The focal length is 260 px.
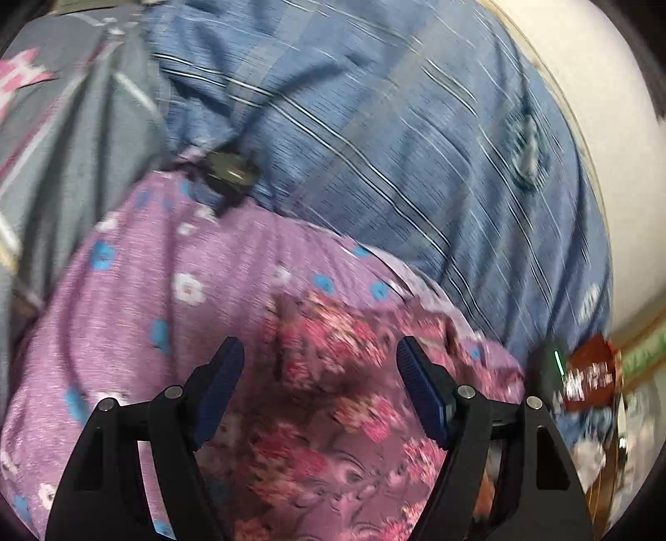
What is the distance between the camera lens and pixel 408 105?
225 mm

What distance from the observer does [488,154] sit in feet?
0.804

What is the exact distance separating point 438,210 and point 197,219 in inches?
10.36

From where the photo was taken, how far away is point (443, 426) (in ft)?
0.204

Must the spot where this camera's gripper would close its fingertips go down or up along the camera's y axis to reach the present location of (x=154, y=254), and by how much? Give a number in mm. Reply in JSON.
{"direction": "up", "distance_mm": 45}

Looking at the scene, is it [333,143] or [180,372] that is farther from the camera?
[333,143]

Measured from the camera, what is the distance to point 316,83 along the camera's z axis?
0.697ft

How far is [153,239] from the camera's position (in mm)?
126

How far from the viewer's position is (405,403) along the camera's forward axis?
18.8 cm

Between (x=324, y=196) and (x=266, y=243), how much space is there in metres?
0.109

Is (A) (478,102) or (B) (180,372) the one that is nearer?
(B) (180,372)

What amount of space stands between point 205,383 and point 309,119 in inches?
9.94

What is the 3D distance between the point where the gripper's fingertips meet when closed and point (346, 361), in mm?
60

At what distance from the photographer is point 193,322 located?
0.128 m

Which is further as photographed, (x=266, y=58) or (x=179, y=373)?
(x=266, y=58)

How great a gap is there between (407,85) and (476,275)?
0.919 ft

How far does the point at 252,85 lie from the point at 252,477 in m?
0.312

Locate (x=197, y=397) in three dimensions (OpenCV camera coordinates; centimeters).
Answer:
(-3.8, 3.9, 6.7)

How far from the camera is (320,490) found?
11.2 centimetres

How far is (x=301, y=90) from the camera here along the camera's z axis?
0.214 metres

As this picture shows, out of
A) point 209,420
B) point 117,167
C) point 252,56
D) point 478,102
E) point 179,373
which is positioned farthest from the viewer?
point 478,102

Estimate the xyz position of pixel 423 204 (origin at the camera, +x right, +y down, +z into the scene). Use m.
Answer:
(0.124, -0.081, 0.280)

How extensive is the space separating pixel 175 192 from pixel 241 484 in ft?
0.612

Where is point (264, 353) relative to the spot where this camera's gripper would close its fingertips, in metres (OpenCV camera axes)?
(-0.035, 0.017, 0.023)

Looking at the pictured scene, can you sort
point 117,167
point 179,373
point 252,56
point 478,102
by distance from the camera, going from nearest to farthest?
point 179,373
point 117,167
point 252,56
point 478,102

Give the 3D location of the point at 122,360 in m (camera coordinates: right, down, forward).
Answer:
(-0.094, 0.042, 0.089)

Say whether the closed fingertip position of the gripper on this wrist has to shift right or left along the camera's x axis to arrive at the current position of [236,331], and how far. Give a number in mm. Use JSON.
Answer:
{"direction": "left", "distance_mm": 51}
